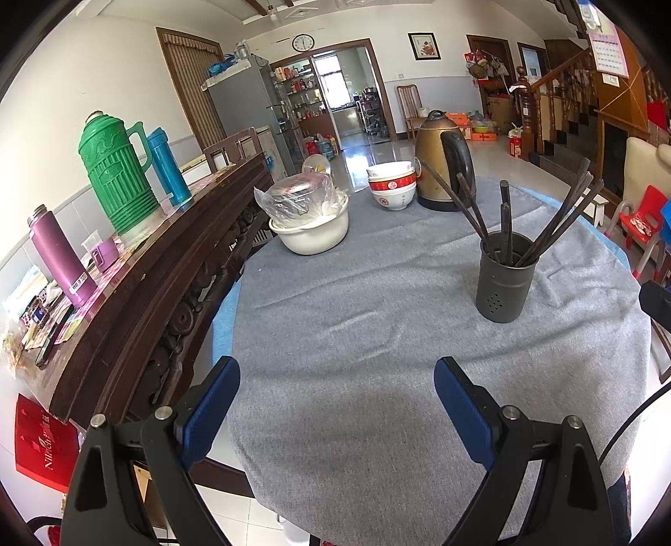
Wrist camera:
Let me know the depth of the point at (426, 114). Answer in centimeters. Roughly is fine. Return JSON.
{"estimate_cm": 342}

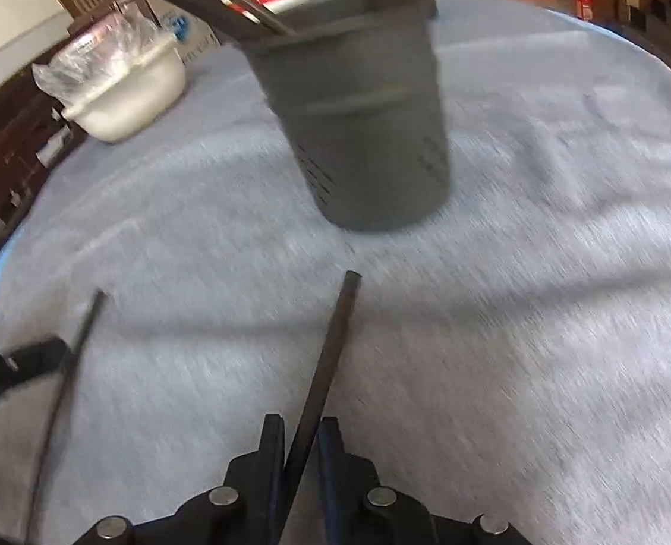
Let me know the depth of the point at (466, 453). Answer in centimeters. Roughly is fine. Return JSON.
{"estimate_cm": 10}

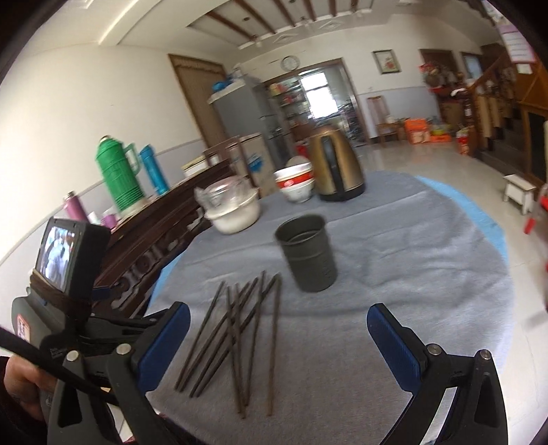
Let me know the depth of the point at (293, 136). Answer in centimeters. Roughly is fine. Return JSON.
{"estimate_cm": 426}

